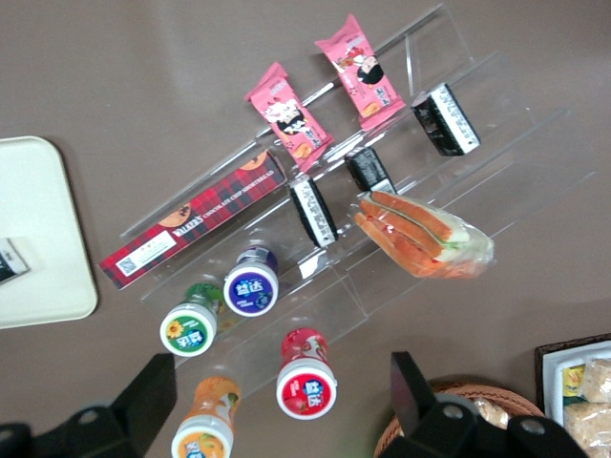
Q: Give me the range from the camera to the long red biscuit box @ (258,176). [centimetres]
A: 40.8
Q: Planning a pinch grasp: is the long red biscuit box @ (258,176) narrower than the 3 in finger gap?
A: Yes
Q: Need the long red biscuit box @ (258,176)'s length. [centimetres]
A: 23.7
